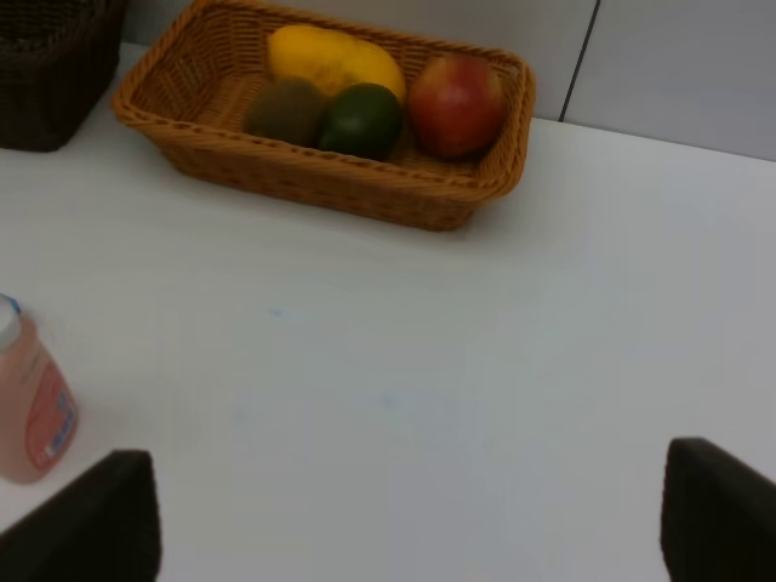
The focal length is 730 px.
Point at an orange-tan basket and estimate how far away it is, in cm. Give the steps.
Position in the image: (365, 195)
Opposite edges: (128, 71), (526, 152)
Apparent span = √((526 − 128)² + (152 − 71)²) = 406 px
Physical span ≈ 30.3 cm
Depth = focal length × physical span / apparent span = 730 × 30.3 / 406 = 54.5 cm
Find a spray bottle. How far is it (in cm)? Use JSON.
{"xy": [30, 406], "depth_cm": 36.0}
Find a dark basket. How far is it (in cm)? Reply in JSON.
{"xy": [49, 62], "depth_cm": 51.4}
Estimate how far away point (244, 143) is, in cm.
50.4
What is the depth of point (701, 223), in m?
0.602
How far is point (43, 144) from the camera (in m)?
0.569
